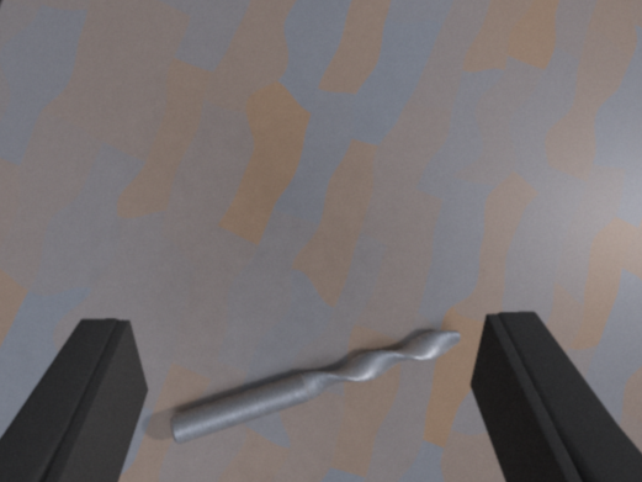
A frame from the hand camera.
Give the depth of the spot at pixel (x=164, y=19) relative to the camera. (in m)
0.204 m.
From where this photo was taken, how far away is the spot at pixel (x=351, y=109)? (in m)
0.221 m.
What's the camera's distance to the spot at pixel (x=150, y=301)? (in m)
0.207 m.
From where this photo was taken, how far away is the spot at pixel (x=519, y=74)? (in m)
0.236 m.
